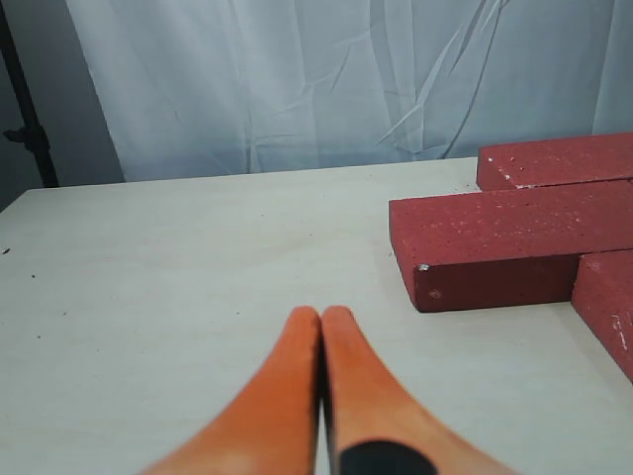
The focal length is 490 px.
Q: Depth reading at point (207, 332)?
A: Roughly 41.3 centimeters.
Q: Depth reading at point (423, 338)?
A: Roughly 38.8 centimeters.
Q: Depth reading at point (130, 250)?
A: Roughly 54.1 centimeters.
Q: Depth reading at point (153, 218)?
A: Roughly 60.7 centimeters.
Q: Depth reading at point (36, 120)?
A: Roughly 72.6 centimeters.
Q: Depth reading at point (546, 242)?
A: Roughly 40.8 centimeters.
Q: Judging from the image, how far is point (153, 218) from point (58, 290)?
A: About 15.1 centimeters, straight-line.
